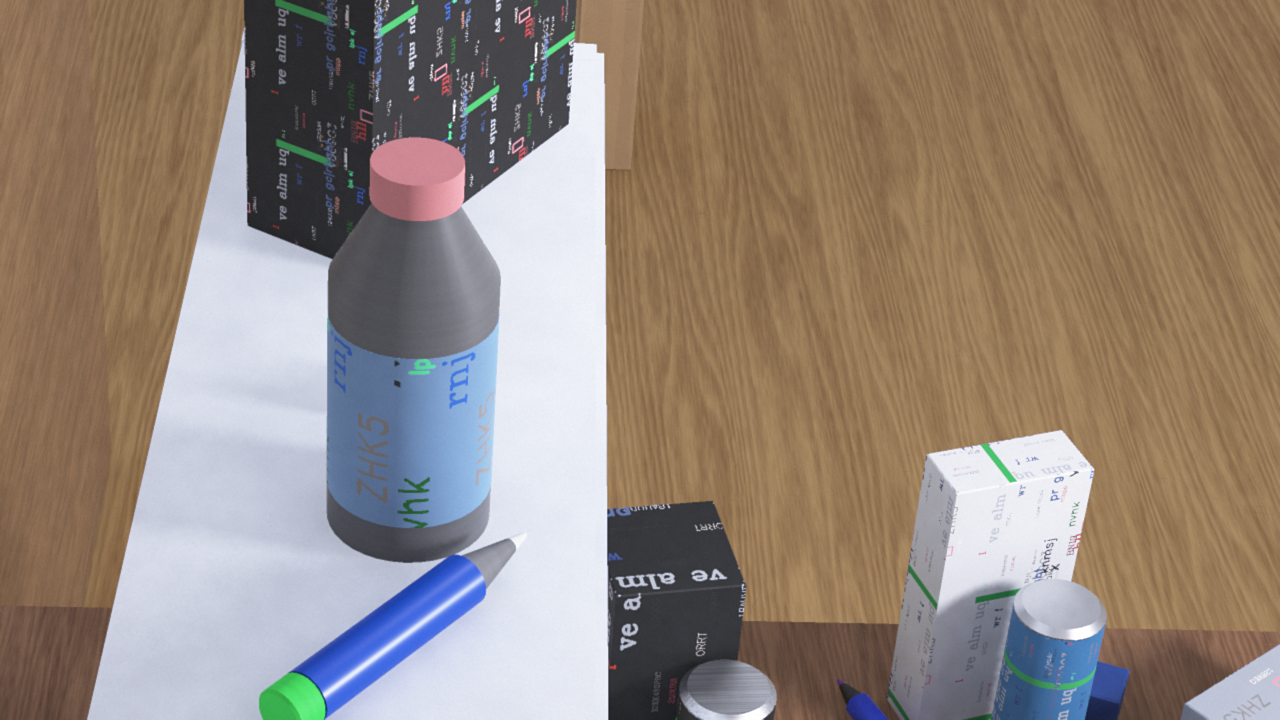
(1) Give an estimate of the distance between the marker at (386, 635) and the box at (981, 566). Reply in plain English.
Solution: Straight line: 0.76 m.
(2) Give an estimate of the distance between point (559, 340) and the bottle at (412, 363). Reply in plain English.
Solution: Straight line: 0.17 m.
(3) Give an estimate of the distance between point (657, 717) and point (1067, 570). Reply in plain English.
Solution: Straight line: 0.27 m.
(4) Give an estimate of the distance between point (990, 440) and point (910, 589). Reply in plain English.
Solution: Straight line: 1.62 m.
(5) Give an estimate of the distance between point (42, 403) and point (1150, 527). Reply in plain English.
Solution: Straight line: 1.29 m.
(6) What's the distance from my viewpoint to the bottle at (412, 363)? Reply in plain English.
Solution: Around 0.86 m.
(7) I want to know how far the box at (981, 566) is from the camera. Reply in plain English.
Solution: That's 1.56 m.
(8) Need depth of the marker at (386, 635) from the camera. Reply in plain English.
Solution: 0.85 m from the camera.
